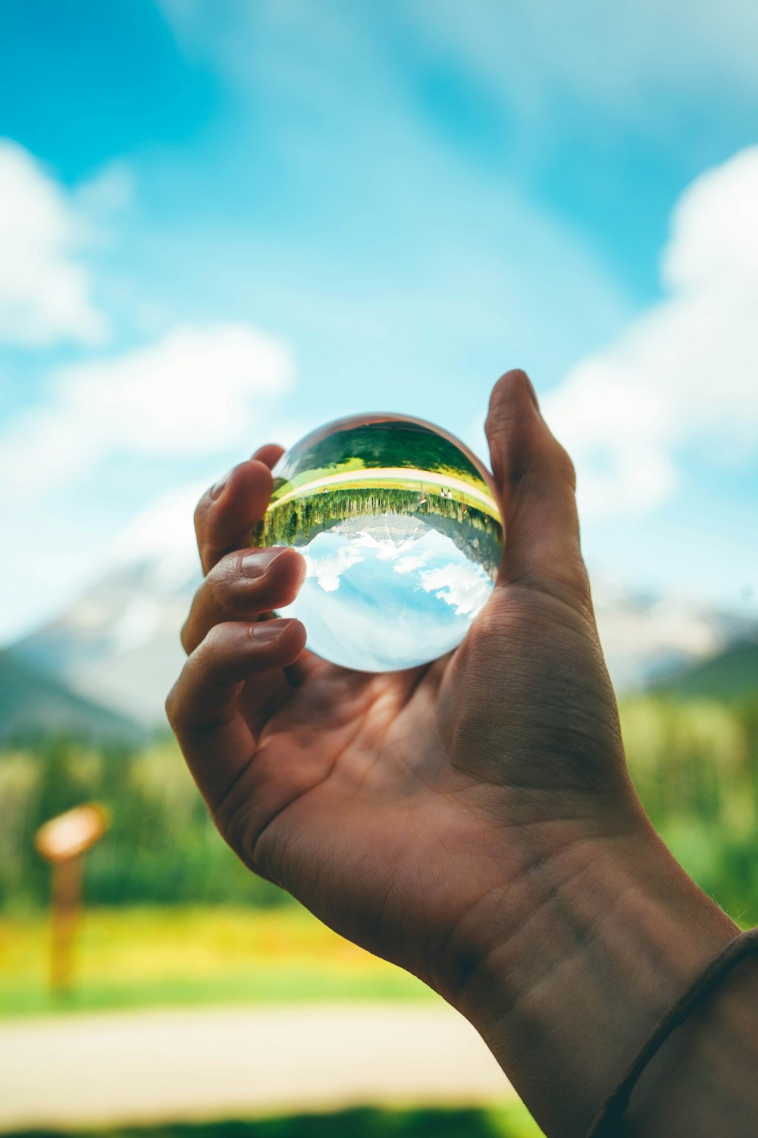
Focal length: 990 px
- Quick check: width of the crystal ball @ x=384, y=539 (mm)? A rough figure will do. Tell me briefly.
- Approximately 73 millimeters.
